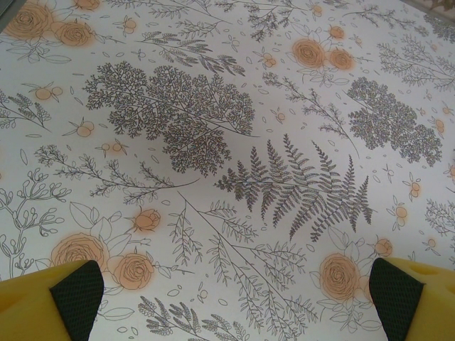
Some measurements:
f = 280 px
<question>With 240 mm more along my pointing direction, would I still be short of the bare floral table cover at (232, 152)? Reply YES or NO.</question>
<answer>NO.</answer>
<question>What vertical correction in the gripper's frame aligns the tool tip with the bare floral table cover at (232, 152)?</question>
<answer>Down 25 mm.</answer>
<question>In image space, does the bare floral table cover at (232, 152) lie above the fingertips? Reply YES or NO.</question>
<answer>YES.</answer>
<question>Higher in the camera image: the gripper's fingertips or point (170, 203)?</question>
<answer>Point (170, 203).</answer>
